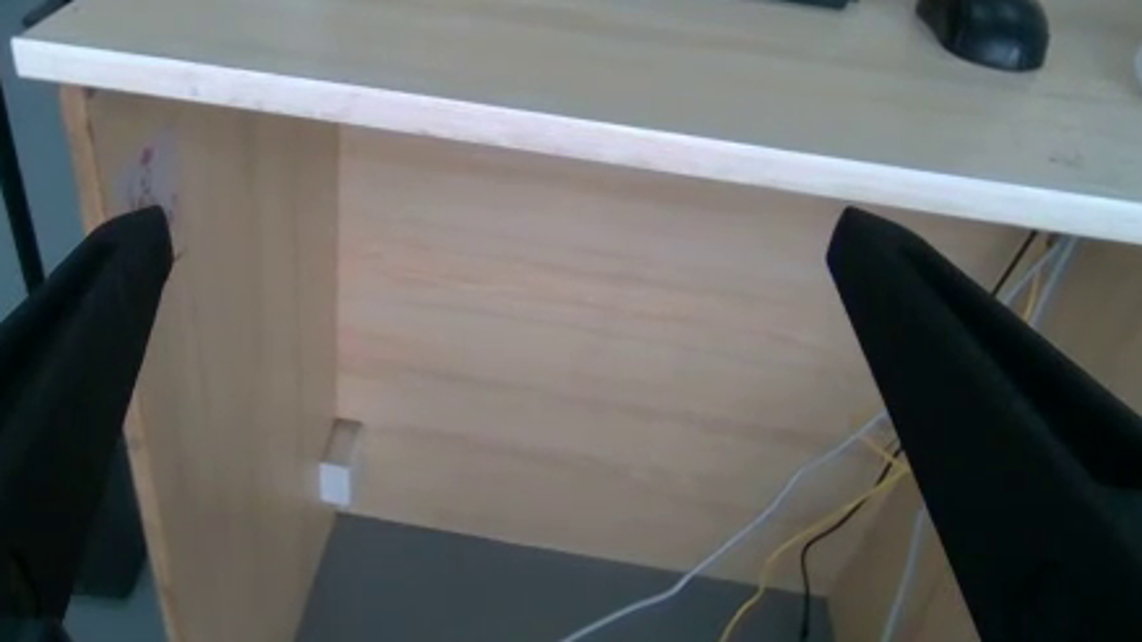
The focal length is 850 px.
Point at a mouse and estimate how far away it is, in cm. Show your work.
Location: (984, 16)
Opposite edges: (917, 5), (1048, 38)
Size in pixels = sqrt((1048 - 917)^2 + (38 - 5)^2) = 135 px
True size ≈ 7.4 cm
Distance = focal length * true size / size in pixels = 850 * 7.4 / 135 = 46.6 cm
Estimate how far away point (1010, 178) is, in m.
0.351
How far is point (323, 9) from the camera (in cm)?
43.5
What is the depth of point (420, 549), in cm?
127.3
